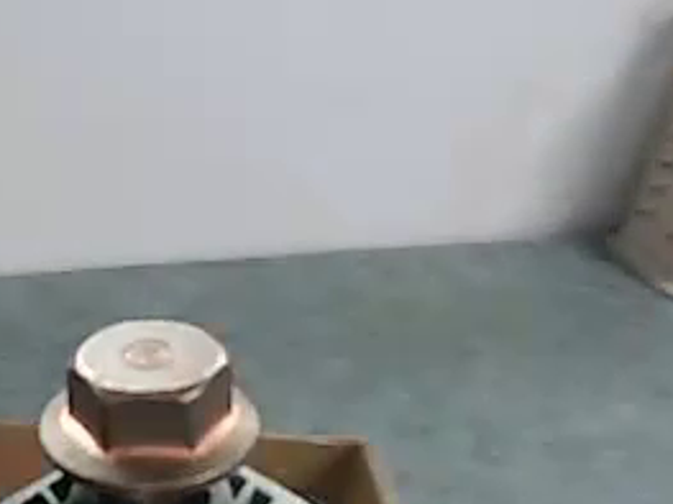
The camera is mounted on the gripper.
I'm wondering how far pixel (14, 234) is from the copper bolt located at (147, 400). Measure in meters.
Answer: 0.449 m
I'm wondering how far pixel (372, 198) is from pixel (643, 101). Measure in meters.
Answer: 0.173 m
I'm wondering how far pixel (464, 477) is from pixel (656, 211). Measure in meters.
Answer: 0.274 m
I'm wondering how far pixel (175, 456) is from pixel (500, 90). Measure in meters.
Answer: 0.546 m
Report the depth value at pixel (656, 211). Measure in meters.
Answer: 0.727 m
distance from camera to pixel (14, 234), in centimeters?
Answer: 53.5 cm
